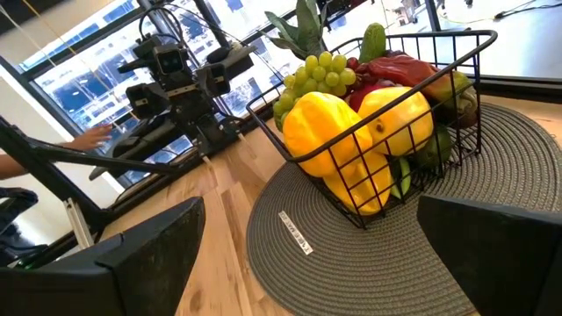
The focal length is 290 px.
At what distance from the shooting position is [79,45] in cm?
293.3

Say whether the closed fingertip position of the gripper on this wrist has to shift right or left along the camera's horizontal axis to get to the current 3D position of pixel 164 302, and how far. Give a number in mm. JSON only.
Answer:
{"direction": "left", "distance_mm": 44}

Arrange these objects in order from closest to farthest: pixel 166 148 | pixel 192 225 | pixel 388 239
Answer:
pixel 192 225, pixel 388 239, pixel 166 148

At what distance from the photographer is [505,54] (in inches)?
90.40

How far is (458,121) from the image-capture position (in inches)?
11.26

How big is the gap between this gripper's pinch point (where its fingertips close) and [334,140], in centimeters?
13.4

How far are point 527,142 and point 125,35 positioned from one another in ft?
11.88

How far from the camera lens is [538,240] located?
6.1cm

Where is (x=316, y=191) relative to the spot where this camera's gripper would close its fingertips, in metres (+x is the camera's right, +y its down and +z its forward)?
(0.033, 0.030, 0.301)

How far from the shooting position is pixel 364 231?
31.2 cm

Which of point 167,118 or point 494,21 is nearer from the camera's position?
point 167,118

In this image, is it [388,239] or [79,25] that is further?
[79,25]

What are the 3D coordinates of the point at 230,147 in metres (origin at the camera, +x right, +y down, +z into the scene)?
(-0.144, -0.026, 0.736)

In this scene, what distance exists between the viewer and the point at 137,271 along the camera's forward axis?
0.07m

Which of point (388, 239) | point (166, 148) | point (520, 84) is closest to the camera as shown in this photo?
point (388, 239)

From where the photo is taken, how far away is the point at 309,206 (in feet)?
1.28

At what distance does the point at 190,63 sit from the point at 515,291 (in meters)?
0.70

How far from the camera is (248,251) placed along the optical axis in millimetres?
378

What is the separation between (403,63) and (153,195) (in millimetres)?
665

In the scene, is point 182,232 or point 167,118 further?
point 167,118

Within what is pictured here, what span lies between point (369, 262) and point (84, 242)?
64.2 centimetres

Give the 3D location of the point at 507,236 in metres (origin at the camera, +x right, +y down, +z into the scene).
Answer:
(0.054, 0.019, 0.068)

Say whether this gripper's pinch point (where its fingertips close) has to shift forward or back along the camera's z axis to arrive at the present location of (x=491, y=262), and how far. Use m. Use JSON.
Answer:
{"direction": "back", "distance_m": 0.036}

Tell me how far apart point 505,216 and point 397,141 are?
214 millimetres

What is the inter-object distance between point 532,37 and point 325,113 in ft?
9.85

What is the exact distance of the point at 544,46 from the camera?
2.12 metres

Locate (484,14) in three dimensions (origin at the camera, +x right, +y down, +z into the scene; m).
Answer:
(2.248, -1.630, 3.187)
